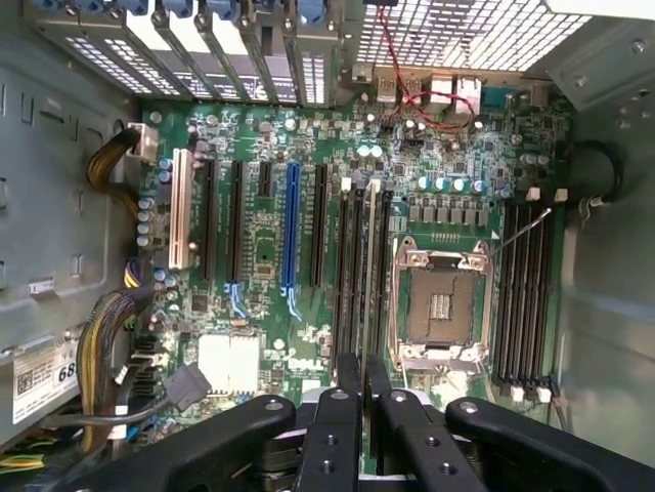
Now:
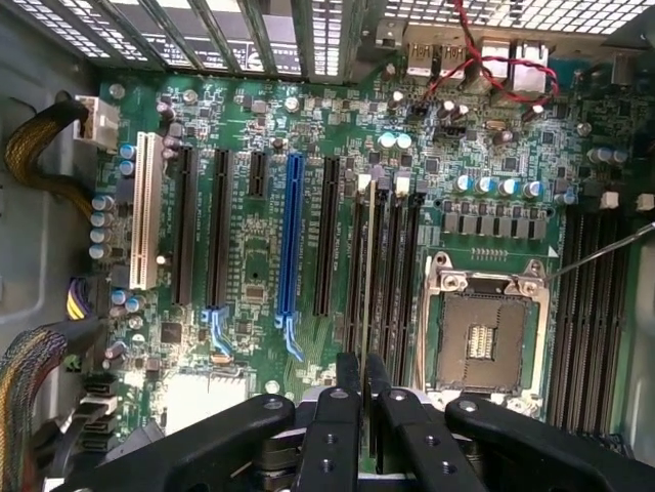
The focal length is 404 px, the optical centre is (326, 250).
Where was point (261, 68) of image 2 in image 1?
[266, 97]
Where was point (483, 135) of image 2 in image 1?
[438, 145]
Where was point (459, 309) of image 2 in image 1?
[422, 280]
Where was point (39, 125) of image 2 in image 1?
[113, 148]
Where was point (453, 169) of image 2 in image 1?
[416, 172]
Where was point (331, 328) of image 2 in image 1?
[323, 297]
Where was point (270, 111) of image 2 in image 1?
[274, 130]
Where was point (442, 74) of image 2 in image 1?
[404, 100]
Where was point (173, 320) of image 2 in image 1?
[201, 293]
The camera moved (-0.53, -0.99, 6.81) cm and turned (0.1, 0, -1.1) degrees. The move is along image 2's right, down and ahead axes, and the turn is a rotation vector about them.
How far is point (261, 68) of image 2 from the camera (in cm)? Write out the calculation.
In image 1: (266, 97)
Lens distortion: small
With the camera's turn undone = (266, 97) rotated by (-0.1, 0, 1.1) degrees = (269, 97)
Disparity in y = 97 − 68 = 29 px
Pixels from centre = 97 − 250 = -153 px
Depth = (focal length × move down − pixels from centre × move ahead) ÷ disparity = (404 × (-0.99) − (-153) × 6.81) ÷ 29 = (-399.96 − (-1041.93)) ÷ 29 = 641.97 ÷ 29 = 22.1 cm
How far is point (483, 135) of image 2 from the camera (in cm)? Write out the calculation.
In image 1: (438, 145)
Lens distortion: small
With the camera's turn undone = (438, 145) rotated by (-0.1, 0, 1.1) degrees = (440, 148)
Disparity in x = 440 − 483 = -43 px
Pixels from centre = 440 − 326 = 114 px
Depth = (focal length × move right − pixels from centre × move ahead) ÷ disparity = (404 × (-0.53) − 114 × 6.81) ÷ (-43) = (-214.12 − 776.34) ÷ (-43) = -990.46 ÷ (-43) = 23.0 cm
